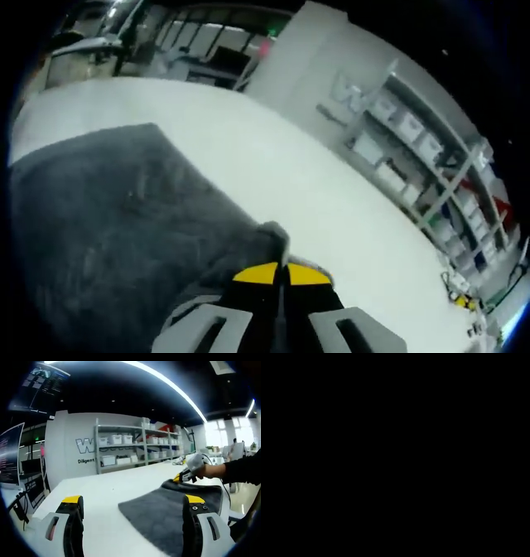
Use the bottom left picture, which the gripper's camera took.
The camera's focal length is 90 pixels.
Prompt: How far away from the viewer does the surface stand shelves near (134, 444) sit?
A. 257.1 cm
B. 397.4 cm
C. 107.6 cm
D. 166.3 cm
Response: A

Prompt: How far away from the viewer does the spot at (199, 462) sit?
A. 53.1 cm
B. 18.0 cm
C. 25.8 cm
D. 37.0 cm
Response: C

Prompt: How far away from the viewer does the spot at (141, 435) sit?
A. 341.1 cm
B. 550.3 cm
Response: A

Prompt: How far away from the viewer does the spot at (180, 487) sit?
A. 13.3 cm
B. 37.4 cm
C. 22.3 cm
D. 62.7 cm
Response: B

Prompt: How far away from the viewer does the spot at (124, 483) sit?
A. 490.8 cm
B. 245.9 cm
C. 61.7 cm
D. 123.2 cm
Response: C

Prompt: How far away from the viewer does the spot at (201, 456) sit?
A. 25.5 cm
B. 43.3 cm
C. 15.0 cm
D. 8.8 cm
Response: A

